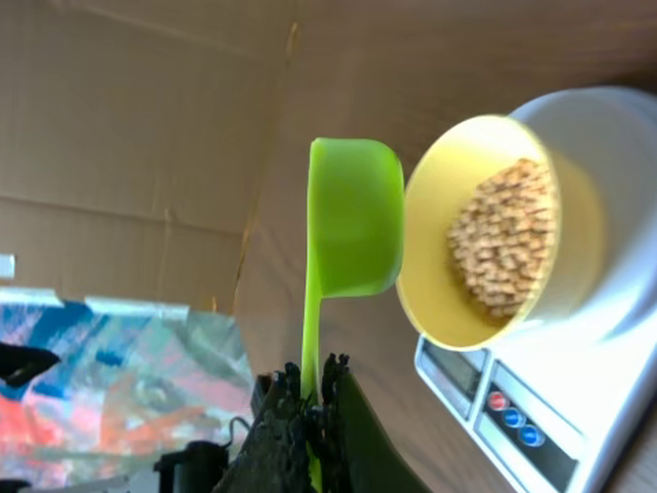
sensor-to-point at <276, 195> distance	84.5 centimeters
sensor-to-point at <424, 175> distance	27.2 centimeters
the point at <502, 459> camera range	27.0 centimeters
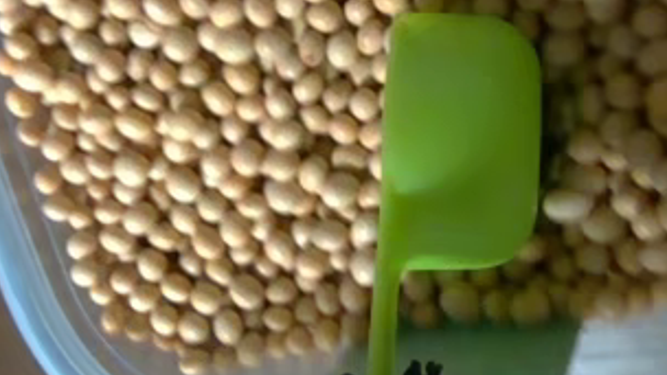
sensor-to-point at <472, 99> distance	10.8 centimeters
sensor-to-point at <573, 255> distance	12.3 centimeters
the point at <86, 187> camera range	15.2 centimeters
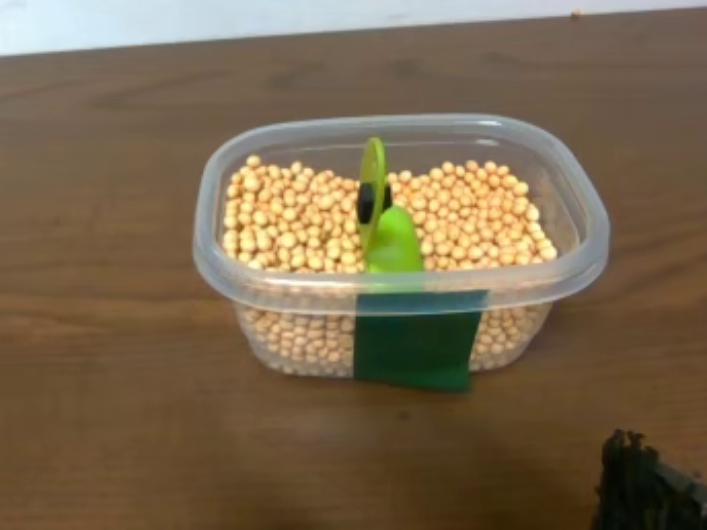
sensor-to-point at <241, 372> distance	29.0 centimeters
sensor-to-point at <488, 360> distance	28.6 centimeters
the point at <292, 101> camera range	48.1 centimeters
